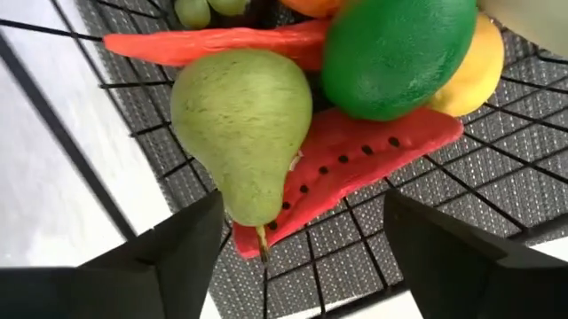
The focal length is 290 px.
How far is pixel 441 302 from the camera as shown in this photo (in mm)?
74

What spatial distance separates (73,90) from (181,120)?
162mm

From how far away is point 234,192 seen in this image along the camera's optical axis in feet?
0.43

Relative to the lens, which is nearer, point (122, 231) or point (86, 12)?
point (86, 12)

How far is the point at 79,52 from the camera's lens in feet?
0.73

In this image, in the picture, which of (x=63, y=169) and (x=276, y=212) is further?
(x=63, y=169)

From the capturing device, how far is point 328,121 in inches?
7.05

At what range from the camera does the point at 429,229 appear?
0.08 metres

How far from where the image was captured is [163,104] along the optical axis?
22.7 cm

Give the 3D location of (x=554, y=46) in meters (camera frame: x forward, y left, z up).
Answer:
(0.134, -0.128, 0.052)

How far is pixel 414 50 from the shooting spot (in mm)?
132

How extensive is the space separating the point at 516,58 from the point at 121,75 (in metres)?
0.30

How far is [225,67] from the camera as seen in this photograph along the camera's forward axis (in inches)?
5.01

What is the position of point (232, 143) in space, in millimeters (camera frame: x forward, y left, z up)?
(129, 23, 6)

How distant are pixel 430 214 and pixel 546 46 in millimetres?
123

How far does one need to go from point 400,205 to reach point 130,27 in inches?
8.87

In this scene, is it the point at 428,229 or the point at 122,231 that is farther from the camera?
the point at 122,231

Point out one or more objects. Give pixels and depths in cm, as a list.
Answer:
- red seeded slice (356, 155): 16.1 cm
- pear (241, 128): 12.8 cm
